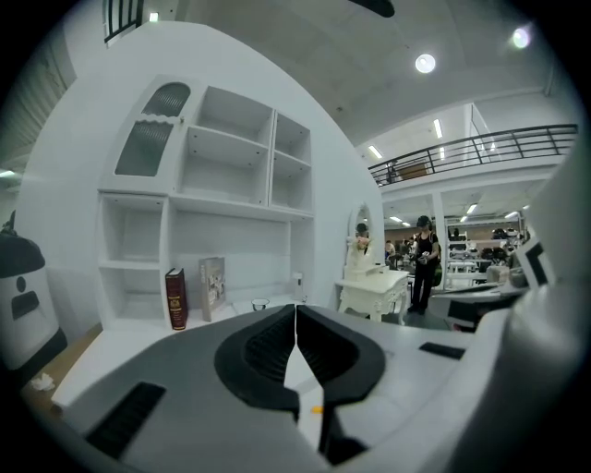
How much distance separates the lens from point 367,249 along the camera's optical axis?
1662mm

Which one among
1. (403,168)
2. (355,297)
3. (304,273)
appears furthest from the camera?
(403,168)

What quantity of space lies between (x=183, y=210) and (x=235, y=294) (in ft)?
1.782

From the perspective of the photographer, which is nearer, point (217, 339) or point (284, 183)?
point (217, 339)

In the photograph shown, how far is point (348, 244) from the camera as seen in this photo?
1.417 metres

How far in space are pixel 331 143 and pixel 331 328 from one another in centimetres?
173.0

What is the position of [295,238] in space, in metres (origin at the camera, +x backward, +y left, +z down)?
(-0.930, -0.009, 0.016)

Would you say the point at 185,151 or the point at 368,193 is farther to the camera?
the point at 368,193

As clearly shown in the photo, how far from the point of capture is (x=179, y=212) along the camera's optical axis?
596mm

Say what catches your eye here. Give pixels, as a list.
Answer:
- screwdriver (318, 408)

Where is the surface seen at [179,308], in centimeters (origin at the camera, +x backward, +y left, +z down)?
(-40.8, 43.7, 27.4)

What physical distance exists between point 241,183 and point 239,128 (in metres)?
0.408

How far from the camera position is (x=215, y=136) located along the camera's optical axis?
1.662 ft

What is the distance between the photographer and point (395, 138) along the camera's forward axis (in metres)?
3.884

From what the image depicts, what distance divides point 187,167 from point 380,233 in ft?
8.151

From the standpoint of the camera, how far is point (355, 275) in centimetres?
125.9

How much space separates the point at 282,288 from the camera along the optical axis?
94.1cm

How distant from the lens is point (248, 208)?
0.606 metres
